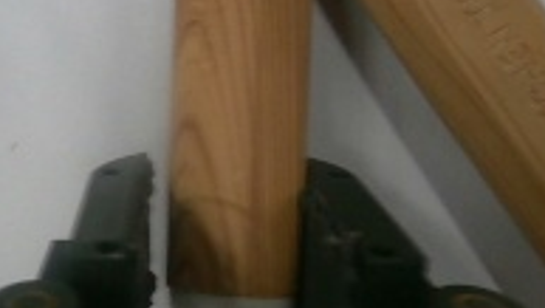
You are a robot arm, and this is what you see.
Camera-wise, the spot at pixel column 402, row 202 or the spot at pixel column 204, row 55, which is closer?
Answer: the spot at pixel column 204, row 55
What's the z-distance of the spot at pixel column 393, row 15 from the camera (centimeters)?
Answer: 11.1 centimetres
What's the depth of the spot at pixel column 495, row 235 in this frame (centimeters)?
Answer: 12.2 centimetres
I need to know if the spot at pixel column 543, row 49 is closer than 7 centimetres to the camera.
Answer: no
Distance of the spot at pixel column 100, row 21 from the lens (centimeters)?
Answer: 12.5 centimetres
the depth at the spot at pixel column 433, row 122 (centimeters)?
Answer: 12.4 centimetres
